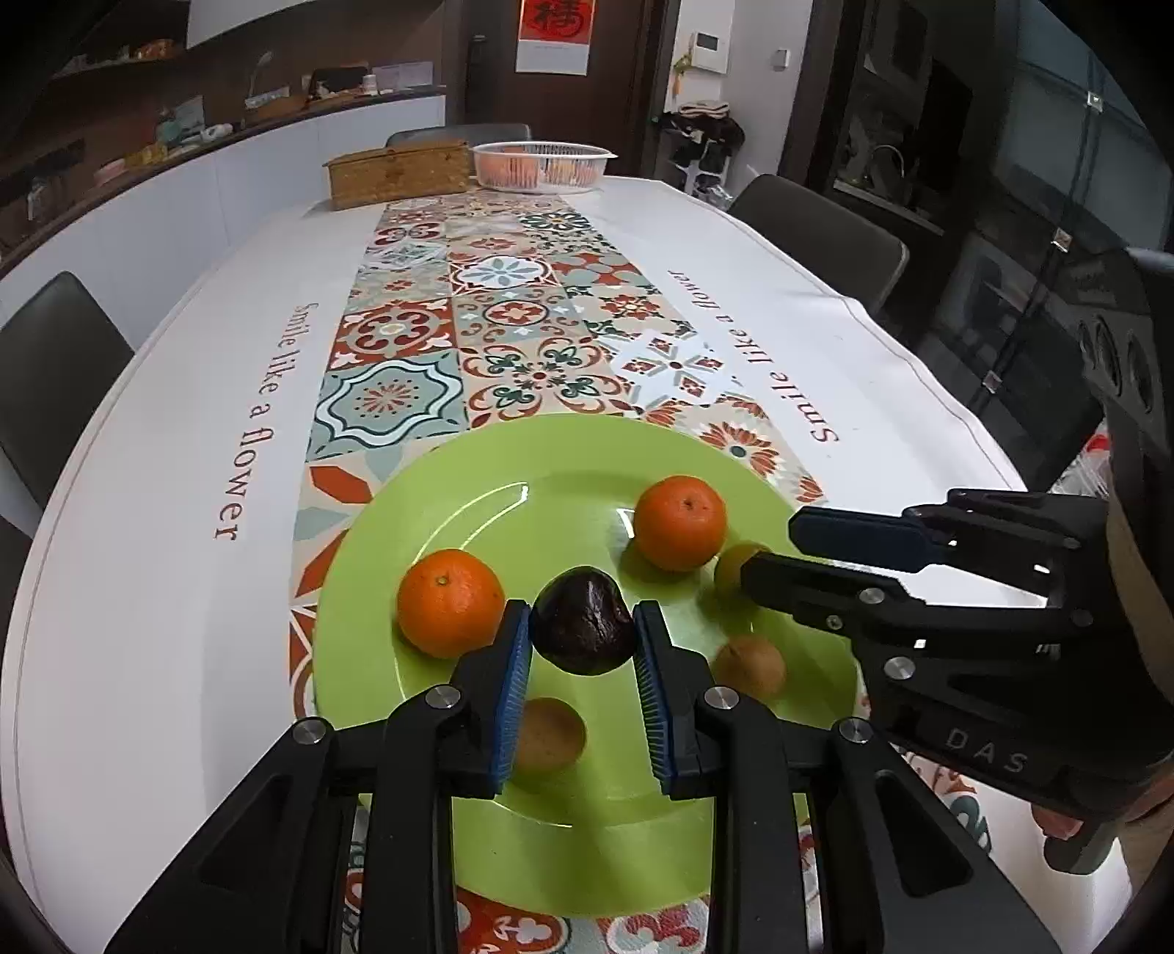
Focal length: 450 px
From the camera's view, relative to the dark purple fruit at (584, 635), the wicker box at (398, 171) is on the left.
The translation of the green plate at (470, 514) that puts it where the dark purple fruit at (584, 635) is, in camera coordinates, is 2 inches right, 1 inch down and 4 inches back.
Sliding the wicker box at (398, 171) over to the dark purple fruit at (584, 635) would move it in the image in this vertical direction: down.
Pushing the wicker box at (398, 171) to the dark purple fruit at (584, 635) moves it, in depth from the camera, closer
